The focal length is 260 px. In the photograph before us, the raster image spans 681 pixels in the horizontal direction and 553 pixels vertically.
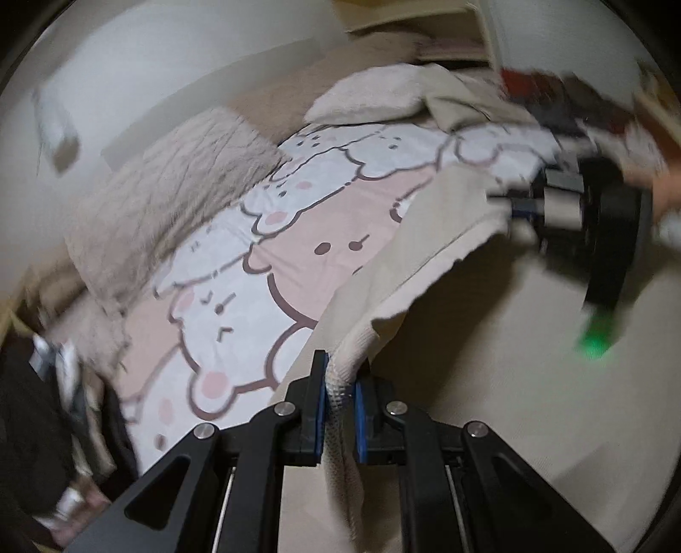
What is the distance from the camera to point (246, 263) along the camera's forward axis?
40.6 cm

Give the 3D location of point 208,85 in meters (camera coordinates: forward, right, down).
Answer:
(0.711, -0.522, -0.833)

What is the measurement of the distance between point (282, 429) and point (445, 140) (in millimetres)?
564

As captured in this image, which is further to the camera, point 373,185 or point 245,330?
point 373,185

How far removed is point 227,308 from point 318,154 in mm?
454

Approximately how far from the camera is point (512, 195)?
18.8 centimetres

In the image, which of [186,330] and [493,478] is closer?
[493,478]

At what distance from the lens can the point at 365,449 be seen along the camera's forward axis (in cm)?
6.5

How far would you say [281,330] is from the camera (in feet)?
0.97

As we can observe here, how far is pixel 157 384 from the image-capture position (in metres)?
0.32

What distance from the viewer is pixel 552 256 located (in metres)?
0.19

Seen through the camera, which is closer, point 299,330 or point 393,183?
point 299,330

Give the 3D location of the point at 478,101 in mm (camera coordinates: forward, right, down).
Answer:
(407, 317, -428)

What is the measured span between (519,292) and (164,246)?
0.70 meters

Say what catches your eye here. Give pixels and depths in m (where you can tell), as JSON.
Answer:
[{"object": "cream ribbed knit garment", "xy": [425, 238]}, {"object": "pink-and-white bear-print bed sheet", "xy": [263, 264], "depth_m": 0.385}]

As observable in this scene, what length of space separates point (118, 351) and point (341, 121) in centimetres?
81.1

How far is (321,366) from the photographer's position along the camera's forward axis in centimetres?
10.2

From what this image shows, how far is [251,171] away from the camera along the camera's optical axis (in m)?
0.61
